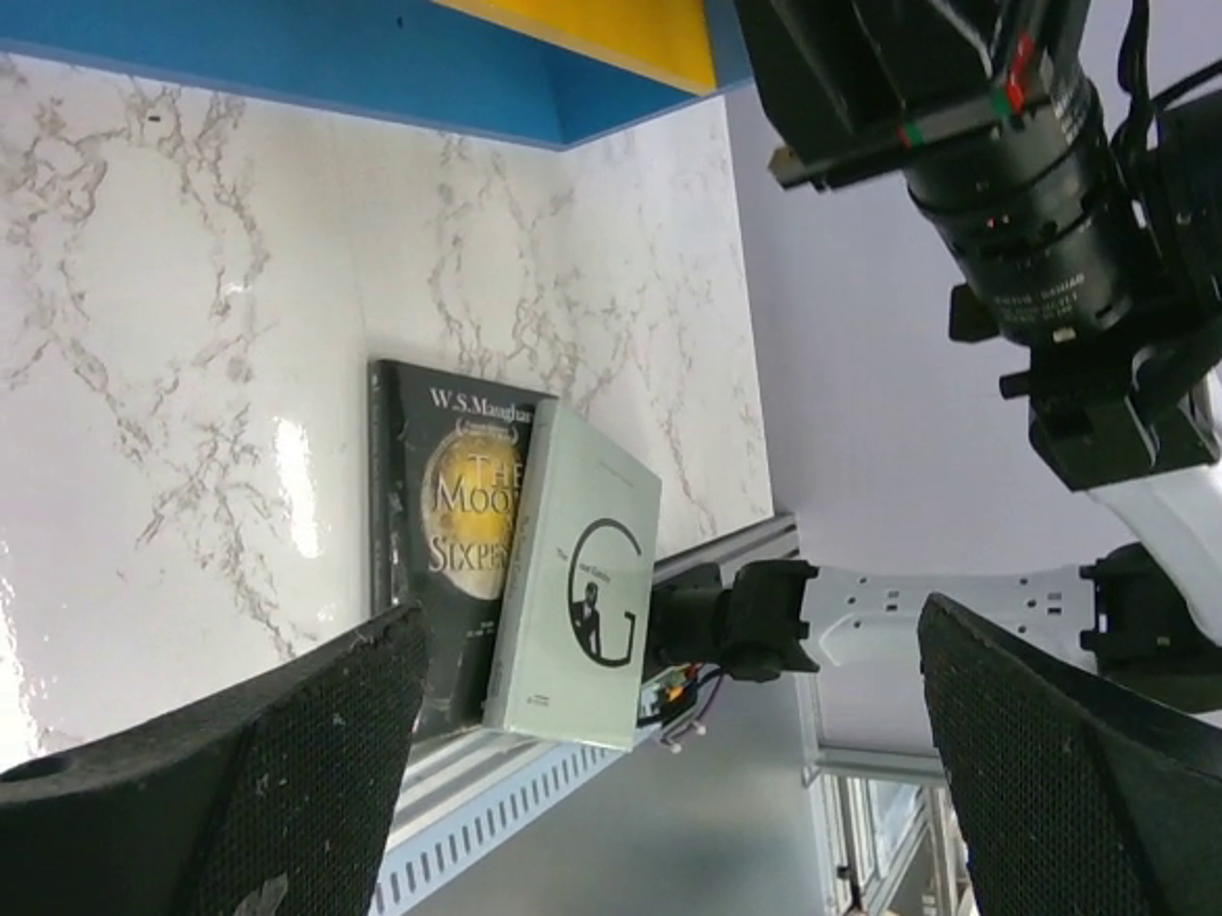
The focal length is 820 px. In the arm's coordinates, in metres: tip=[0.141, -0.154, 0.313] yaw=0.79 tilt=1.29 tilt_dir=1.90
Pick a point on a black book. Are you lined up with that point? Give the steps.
Black book: pixel (450, 436)
Where the gripper would land, going straight down: (1, 621)
Error right in the image ≈ 0.203 m
Error up in the image ≈ 0.111 m
Image right, in the arm's axes = (cos(yaw), sin(yaw)) = (cos(0.79), sin(0.79)) = (0.704, 0.710)
Image up, in the arm's axes = (-sin(yaw), cos(yaw)) = (-0.710, 0.704)
Move = error right × image right + error up × image up = 0.203 × (0.704, 0.710) + 0.111 × (-0.710, 0.704) = (0.064, 0.222) m
Target = tip + move = (0.141, -0.154) + (0.064, 0.222) = (0.205, 0.068) m
Length of the move = √(0.064² + 0.222²) = 0.231 m
Lined up (within 0.02 m)? 0.231 ≥ 0.02, so no
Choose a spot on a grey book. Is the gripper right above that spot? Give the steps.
Grey book: pixel (567, 675)
Where the gripper would land, going straight down: (1, 621)
Error right in the image ≈ 0.296 m
Error up in the image ≈ -0.033 m
Image right, in the arm's axes = (cos(yaw), sin(yaw)) = (cos(0.79), sin(0.79)) = (0.704, 0.710)
Image up, in the arm's axes = (-sin(yaw), cos(yaw)) = (-0.710, 0.704)
Move = error right × image right + error up × image up = 0.296 × (0.704, 0.710) + (-0.033) × (-0.710, 0.704) = (0.232, 0.187) m
Target = tip + move = (0.141, -0.154) + (0.232, 0.187) = (0.373, 0.033) m
Length of the move = √(0.232² + 0.187²) = 0.298 m
Lined up (within 0.02 m)? 0.298 ≥ 0.02, so no
